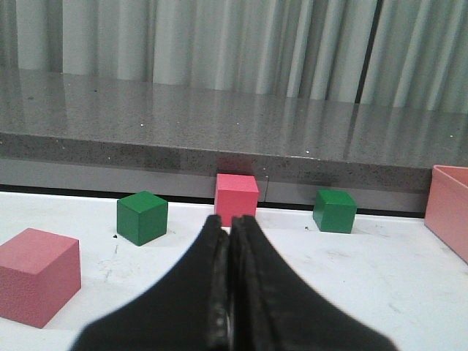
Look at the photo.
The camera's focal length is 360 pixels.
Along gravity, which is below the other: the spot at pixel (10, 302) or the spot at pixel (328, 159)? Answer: spot at pixel (10, 302)
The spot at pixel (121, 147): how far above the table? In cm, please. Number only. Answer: 8.8
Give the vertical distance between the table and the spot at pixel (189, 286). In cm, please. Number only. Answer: 22.3
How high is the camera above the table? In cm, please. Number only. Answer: 27.3
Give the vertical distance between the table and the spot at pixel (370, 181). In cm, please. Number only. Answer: 6.2
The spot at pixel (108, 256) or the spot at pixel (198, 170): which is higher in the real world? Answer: spot at pixel (198, 170)
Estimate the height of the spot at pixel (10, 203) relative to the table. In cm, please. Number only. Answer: 0.0
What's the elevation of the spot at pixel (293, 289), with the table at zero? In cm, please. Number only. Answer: 22.4
